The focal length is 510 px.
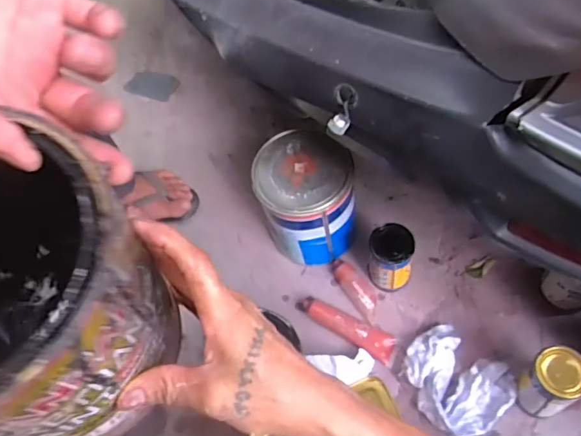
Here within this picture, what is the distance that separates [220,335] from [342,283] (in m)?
0.587

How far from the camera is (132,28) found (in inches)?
49.39

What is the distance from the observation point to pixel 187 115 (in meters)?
1.122

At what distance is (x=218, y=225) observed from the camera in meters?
1.041

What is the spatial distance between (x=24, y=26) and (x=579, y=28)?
38.0cm

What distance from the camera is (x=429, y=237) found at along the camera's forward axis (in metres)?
0.913

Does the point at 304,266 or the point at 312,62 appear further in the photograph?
the point at 304,266

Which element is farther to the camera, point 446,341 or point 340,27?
point 446,341

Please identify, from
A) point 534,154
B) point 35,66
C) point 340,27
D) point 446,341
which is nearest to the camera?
point 35,66

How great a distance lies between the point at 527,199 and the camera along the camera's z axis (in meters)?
0.471

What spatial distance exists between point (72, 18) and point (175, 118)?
845 millimetres

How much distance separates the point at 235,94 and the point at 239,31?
0.505 meters

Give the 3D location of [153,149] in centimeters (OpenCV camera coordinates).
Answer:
(-30.3, -15.2, 113.5)

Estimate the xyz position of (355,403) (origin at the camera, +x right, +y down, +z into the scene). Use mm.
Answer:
(44, 126, 351)

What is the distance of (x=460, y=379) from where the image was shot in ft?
2.657

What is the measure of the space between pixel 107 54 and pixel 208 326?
16.9 cm

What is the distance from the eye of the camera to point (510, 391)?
0.765 metres

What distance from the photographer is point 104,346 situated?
0.268m

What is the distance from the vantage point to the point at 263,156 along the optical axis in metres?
0.819

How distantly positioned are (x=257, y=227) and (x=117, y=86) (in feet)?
1.579

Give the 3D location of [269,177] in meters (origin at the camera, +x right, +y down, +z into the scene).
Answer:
(-0.033, -0.064, 0.799)

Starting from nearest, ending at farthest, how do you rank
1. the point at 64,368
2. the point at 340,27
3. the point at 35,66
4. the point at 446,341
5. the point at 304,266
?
the point at 64,368 → the point at 35,66 → the point at 340,27 → the point at 446,341 → the point at 304,266

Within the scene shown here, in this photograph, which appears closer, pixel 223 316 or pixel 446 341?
pixel 223 316
